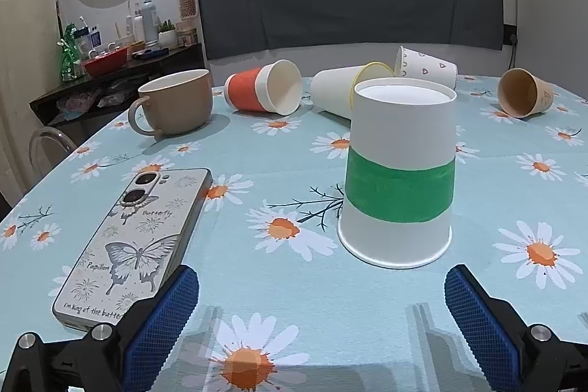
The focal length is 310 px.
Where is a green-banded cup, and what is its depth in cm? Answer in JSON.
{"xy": [398, 176], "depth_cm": 14.5}
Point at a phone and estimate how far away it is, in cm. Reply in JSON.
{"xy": [136, 241], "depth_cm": 17.6}
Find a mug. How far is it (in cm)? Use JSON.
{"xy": [174, 101], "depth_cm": 33.2}
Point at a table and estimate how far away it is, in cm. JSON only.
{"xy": [545, 136], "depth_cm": 31.2}
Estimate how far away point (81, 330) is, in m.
0.123
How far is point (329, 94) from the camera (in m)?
0.347
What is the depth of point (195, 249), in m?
0.187
